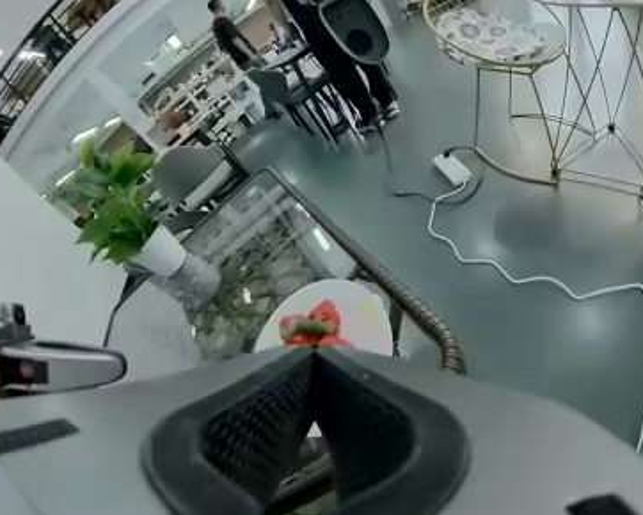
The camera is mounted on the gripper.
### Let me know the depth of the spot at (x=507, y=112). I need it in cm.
111.2 centimeters.

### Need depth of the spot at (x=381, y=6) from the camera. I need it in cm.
325.5 centimeters.

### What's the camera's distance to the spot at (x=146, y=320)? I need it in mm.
542 millimeters.

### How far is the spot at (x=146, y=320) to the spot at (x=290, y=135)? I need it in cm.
258.0 centimeters.

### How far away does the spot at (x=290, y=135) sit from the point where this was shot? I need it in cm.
267.7 centimeters.

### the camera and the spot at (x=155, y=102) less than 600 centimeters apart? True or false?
True.

